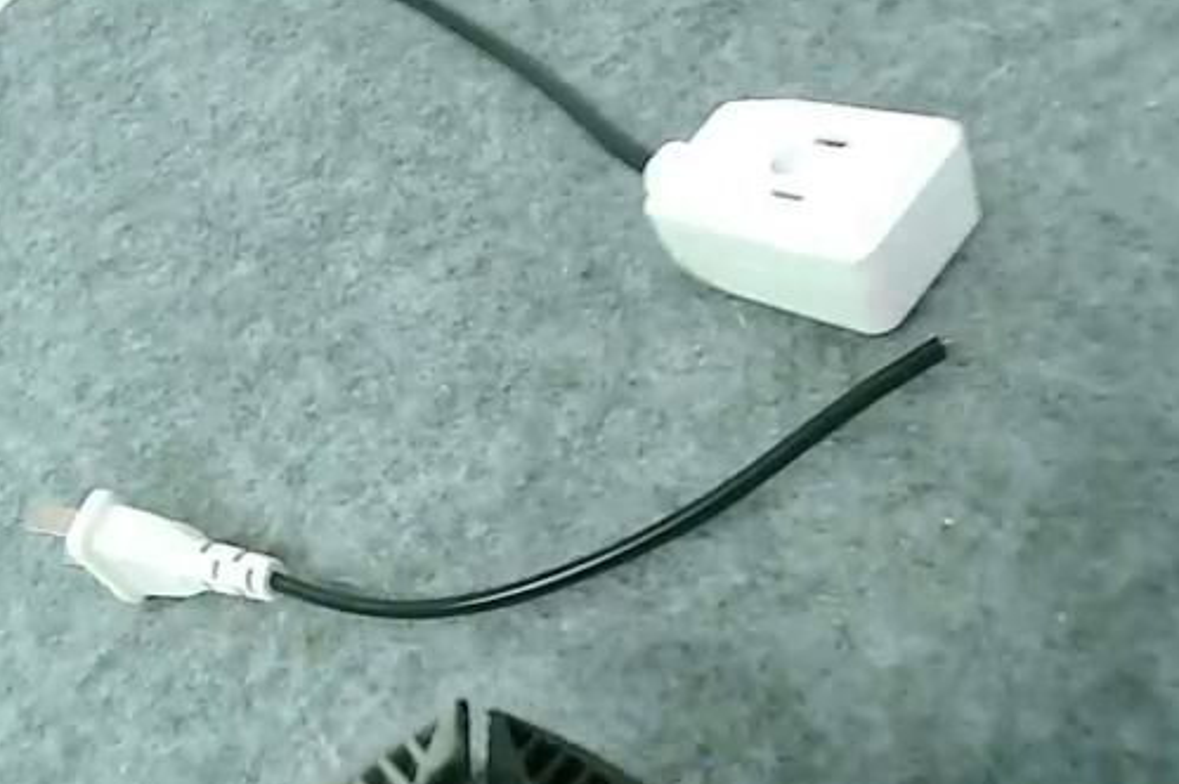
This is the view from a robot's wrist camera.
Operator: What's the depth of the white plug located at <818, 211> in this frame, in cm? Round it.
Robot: 17 cm
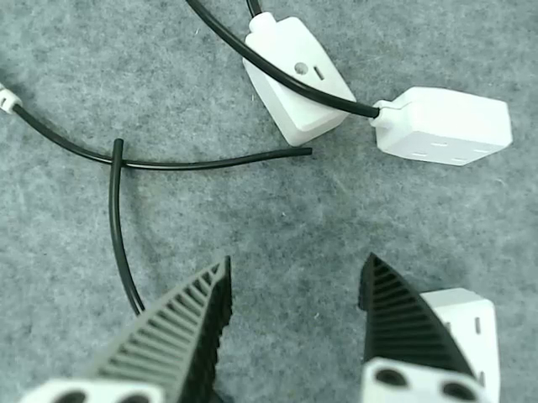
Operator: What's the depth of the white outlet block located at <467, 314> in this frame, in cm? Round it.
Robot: 14 cm
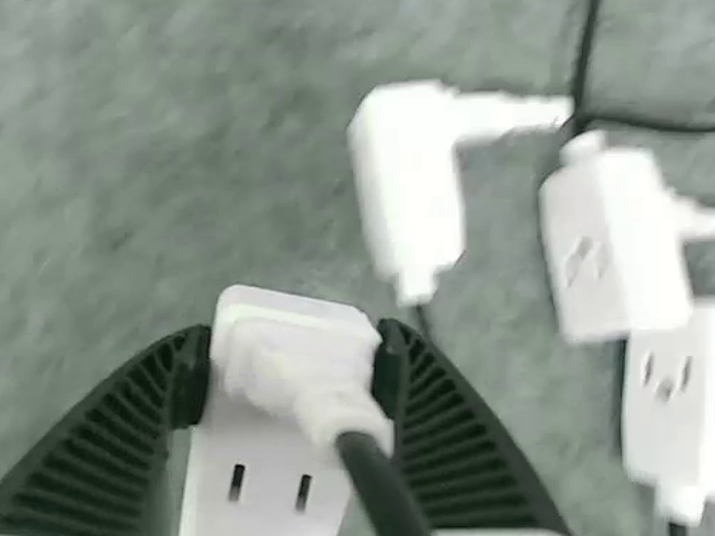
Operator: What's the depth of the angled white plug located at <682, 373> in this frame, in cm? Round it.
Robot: 17 cm
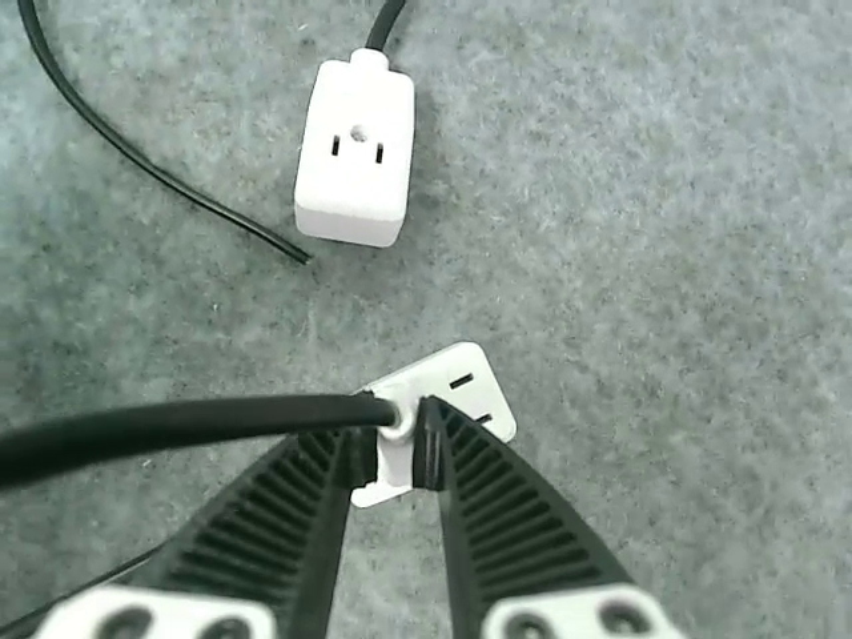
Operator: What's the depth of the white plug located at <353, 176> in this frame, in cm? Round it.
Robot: 17 cm
